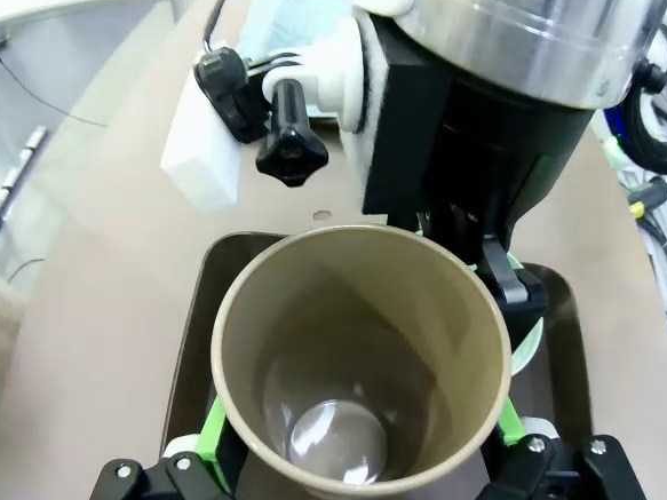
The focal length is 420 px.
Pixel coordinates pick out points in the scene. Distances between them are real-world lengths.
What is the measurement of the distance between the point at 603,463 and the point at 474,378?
0.052m

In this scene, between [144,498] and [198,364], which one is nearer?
[144,498]

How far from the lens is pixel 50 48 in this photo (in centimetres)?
204.3

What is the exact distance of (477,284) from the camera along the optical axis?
0.383 ft

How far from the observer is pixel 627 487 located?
2.51 inches

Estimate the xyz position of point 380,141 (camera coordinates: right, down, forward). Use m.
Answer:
(0.015, -0.036, 0.132)

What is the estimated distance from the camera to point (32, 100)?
1748 millimetres

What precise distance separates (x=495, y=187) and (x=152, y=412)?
0.250m

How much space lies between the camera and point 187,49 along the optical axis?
0.482 metres

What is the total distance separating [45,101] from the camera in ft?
5.742

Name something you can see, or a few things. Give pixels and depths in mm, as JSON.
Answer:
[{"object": "tan cup", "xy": [320, 314], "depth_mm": 153}]

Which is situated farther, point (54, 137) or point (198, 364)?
point (54, 137)

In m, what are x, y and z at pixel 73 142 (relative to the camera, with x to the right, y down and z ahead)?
(-1.205, -0.497, 1.622)

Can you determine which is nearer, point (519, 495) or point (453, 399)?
point (519, 495)

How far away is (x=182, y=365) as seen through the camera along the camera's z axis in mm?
244

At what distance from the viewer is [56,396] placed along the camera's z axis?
243mm

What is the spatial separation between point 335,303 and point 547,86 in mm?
102

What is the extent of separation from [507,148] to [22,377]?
0.345 m
